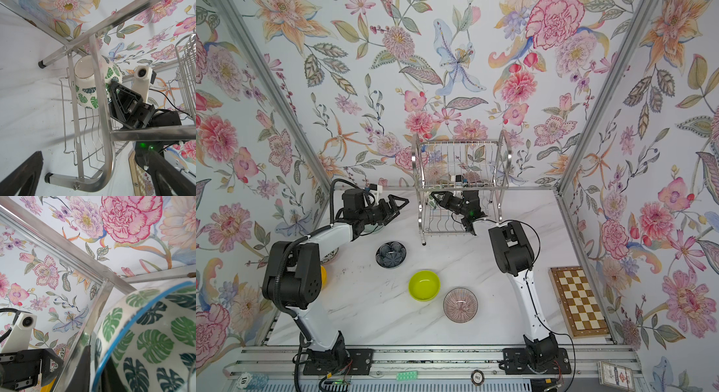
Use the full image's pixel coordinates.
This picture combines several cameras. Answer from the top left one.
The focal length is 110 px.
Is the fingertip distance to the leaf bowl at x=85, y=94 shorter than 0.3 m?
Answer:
yes
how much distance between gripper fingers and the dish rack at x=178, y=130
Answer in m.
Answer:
0.091 m
